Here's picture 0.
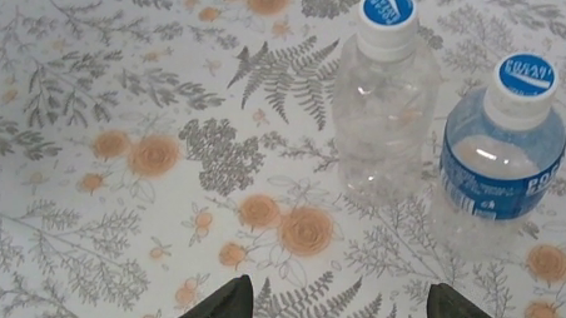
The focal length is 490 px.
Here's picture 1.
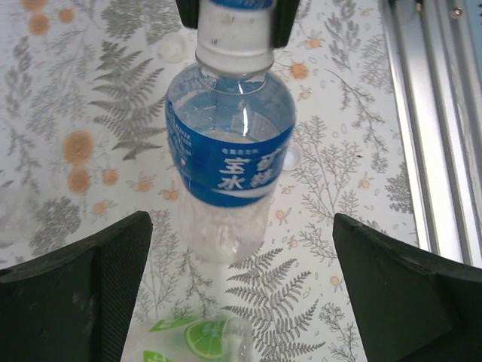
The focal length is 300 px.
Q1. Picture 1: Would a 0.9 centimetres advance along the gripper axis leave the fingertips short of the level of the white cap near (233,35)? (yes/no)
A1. Yes.

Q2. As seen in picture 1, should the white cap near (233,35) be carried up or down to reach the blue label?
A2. down

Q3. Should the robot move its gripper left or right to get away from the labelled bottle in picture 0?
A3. left

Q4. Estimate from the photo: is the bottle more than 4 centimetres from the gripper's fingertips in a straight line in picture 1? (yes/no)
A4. Yes.

